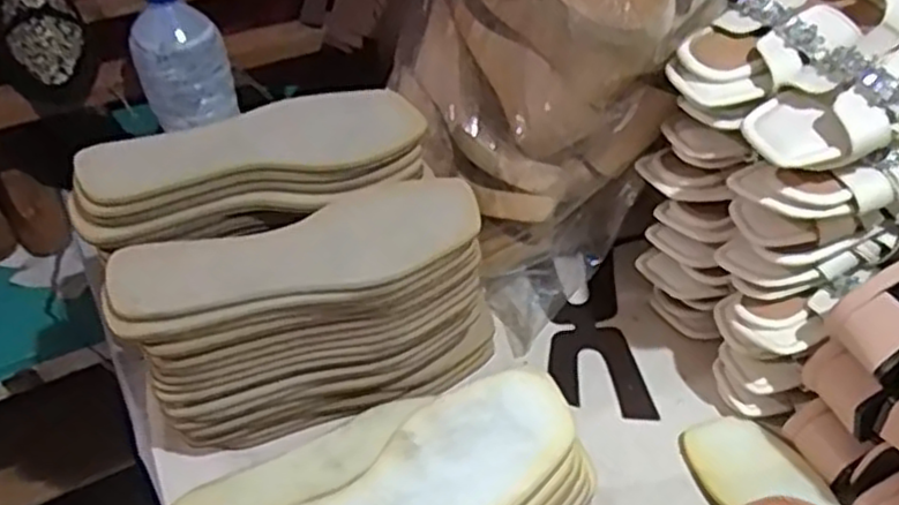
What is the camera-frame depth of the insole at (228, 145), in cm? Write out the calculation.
Edge pixels: (73, 167), (425, 126)
Real span across the line of sight ~ 26.1 cm
Span in pixels = sqrt((425 - 73)**2 + (167 - 126)**2) = 354 px
Focal length ~ 790 px
Distance from the camera = focal length * real span / span in pixels = 790 * 26.1 / 354 = 58.2 cm
